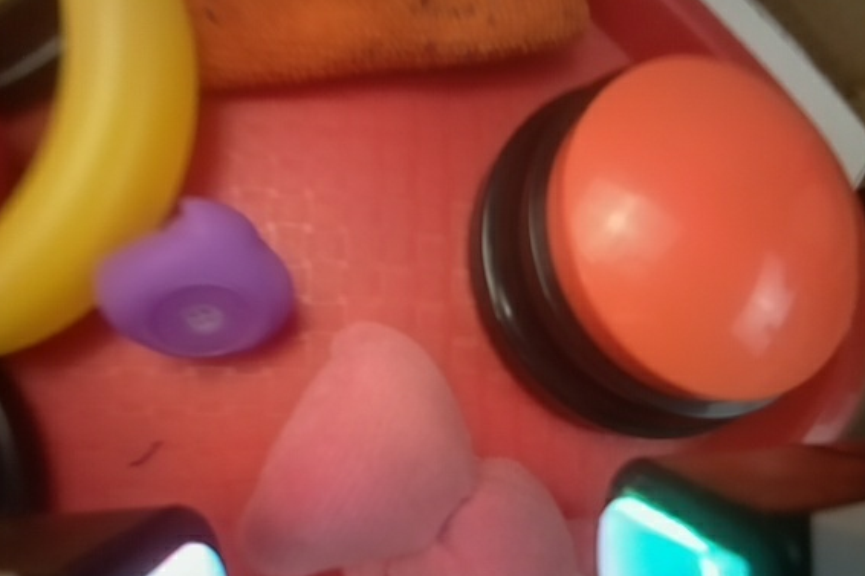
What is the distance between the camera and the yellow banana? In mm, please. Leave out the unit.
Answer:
86
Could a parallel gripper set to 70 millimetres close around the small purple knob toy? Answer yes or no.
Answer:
yes
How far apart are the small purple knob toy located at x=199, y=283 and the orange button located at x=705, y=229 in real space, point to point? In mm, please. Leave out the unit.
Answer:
93
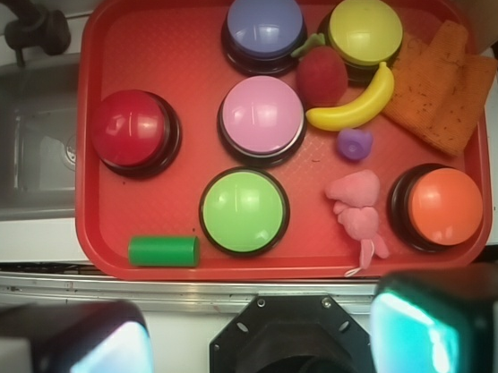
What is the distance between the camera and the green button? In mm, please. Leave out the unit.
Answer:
259
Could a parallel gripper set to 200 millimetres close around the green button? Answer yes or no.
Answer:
yes
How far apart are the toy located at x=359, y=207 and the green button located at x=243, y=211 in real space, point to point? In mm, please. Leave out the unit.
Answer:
103
